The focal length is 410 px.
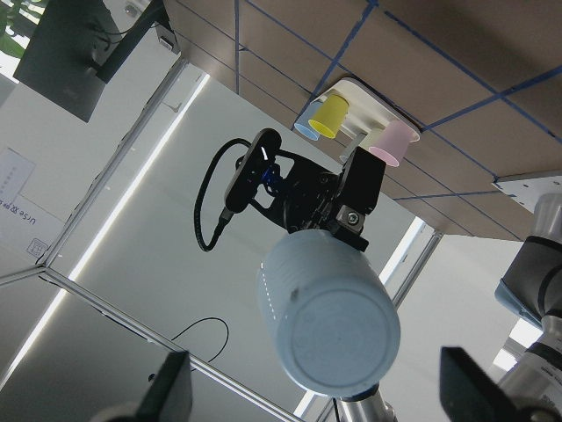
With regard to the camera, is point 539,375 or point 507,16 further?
point 539,375

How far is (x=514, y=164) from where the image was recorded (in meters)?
0.786

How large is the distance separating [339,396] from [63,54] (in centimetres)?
121.6

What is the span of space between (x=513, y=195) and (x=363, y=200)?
733mm

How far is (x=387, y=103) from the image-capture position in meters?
0.864

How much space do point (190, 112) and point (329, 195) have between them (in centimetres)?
237.3

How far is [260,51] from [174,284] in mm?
1898

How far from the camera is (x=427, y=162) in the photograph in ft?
3.407

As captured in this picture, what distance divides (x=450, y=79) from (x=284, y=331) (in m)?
0.603

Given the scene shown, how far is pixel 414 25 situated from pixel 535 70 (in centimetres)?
17.5

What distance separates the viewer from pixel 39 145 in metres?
2.525

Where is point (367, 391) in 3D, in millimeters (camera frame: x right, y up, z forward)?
(91, -205, 453)

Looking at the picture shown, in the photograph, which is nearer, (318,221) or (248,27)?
(318,221)

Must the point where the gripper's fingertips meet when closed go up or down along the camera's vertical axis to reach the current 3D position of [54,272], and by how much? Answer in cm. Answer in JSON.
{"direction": "down", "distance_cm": 16.5}

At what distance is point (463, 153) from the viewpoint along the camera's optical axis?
2.870ft

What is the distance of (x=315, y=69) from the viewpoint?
3.017ft

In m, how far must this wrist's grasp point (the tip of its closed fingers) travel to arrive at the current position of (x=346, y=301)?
0.036

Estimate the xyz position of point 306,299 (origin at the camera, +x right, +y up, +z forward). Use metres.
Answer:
(0.009, -0.041, 0.184)

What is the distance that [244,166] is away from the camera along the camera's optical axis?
14.75 inches

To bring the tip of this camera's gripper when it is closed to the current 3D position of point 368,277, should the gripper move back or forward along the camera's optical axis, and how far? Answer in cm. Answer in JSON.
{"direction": "forward", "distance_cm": 3.8}

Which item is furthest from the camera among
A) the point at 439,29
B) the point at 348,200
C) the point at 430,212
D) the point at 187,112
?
the point at 187,112

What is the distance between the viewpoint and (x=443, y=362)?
0.143m

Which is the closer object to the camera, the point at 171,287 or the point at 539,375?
the point at 539,375

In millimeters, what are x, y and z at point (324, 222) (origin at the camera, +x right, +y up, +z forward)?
(28, -10, 293)

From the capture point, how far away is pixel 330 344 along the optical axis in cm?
18.7

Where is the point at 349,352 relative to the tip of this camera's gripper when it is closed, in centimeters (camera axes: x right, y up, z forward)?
(1.9, -0.7, 2.8)

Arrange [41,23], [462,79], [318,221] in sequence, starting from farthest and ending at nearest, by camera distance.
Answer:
[41,23]
[462,79]
[318,221]
